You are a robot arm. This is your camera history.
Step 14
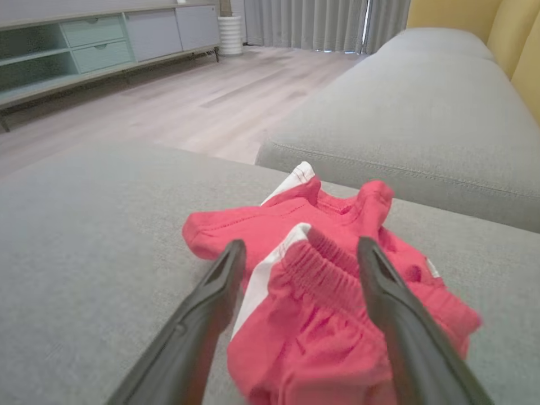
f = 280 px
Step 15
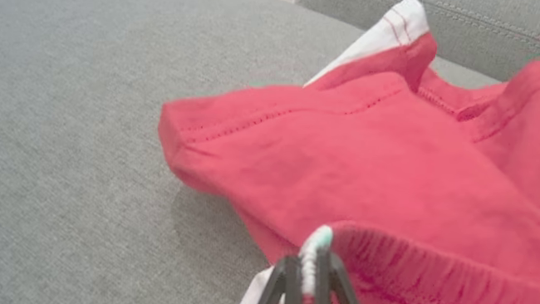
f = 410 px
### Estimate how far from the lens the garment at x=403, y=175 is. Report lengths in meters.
0.13 m

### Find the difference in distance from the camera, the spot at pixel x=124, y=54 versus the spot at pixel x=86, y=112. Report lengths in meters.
0.04 m

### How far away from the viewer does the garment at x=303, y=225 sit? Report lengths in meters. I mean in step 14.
0.14 m

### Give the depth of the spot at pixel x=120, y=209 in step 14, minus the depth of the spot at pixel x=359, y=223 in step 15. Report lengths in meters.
0.20 m

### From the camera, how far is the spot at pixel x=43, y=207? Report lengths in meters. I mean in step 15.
0.18 m

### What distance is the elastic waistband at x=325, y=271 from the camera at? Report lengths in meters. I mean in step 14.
0.12 m

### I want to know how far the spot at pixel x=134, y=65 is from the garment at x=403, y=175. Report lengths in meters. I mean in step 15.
0.18 m

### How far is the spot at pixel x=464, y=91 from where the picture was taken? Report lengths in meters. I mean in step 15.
0.21 m

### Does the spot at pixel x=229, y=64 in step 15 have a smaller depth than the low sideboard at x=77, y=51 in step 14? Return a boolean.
true

